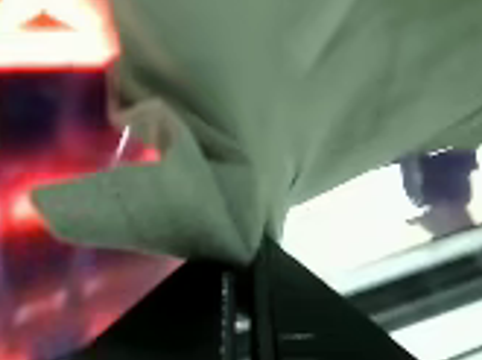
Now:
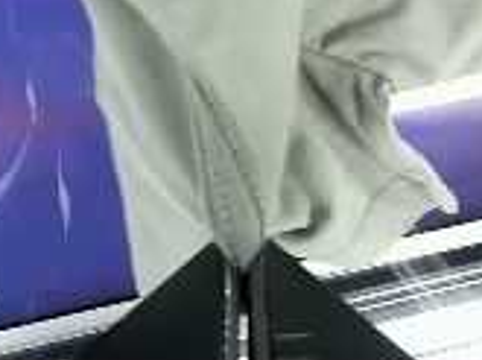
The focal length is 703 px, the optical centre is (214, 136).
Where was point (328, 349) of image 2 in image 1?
on the gripper
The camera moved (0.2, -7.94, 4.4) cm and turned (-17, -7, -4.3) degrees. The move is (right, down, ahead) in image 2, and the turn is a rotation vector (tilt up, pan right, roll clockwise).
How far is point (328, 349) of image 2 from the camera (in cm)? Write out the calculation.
Match in image 1: it moves with the camera, so can't triangulate
Depth ~ 10.9 cm
